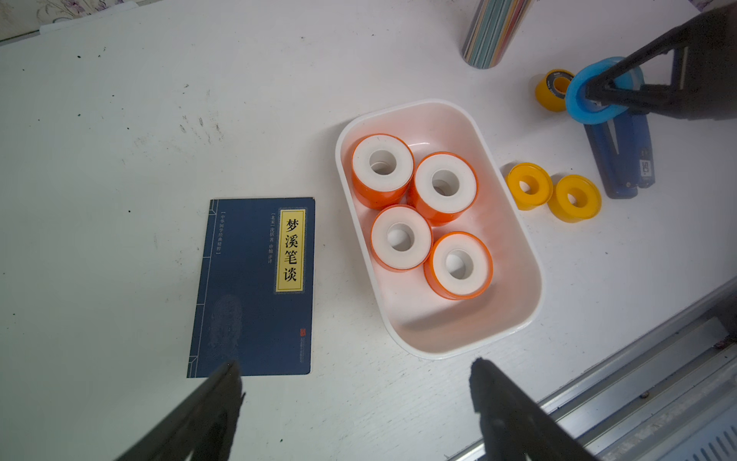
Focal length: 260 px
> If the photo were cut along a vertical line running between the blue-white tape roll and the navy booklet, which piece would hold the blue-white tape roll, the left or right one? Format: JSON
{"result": "right"}
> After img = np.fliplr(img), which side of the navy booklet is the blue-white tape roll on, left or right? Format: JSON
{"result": "left"}
